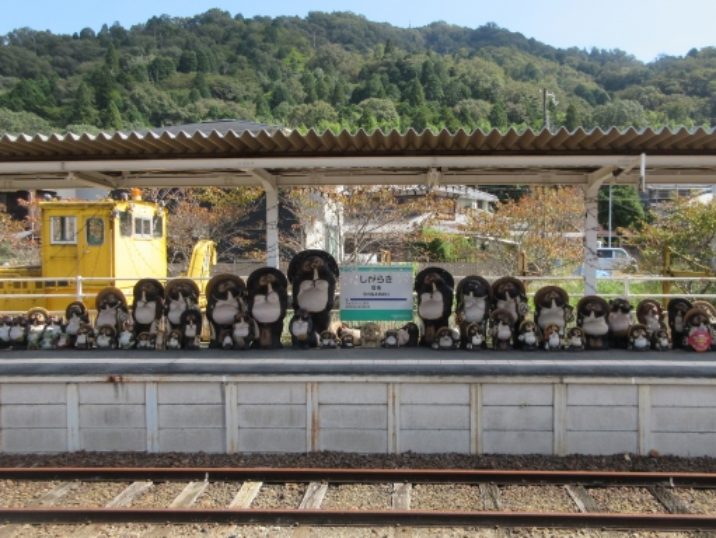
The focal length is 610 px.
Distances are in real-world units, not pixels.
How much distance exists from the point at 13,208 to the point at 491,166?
28917 mm

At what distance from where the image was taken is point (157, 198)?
19781 mm

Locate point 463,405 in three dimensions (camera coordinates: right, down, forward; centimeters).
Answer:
(106, 137, 604)

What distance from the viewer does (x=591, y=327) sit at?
7312 mm

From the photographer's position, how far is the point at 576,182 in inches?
330

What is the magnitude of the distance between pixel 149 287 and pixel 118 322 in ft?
2.07

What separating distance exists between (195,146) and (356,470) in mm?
4061

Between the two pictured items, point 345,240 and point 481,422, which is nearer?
point 481,422

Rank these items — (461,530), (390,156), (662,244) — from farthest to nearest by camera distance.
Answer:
(662,244) → (390,156) → (461,530)

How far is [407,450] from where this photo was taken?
6.12m

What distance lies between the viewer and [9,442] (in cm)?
651

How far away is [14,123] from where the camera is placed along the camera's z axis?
51.4 m

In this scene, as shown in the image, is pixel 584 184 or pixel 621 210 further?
pixel 621 210

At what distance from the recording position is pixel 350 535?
451 cm

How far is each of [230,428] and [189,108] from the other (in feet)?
206

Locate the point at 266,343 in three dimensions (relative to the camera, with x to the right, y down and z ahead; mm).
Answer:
(-1140, 942, 7681)

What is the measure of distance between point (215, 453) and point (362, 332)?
2424mm

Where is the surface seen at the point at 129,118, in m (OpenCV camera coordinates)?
(-21.82, -14.42, 59.42)

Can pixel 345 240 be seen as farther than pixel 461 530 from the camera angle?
Yes

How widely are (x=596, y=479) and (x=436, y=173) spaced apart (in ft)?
13.7

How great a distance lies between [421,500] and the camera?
5.09m

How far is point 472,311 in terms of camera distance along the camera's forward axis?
7617mm

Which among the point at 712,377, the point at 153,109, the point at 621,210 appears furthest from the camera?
the point at 153,109
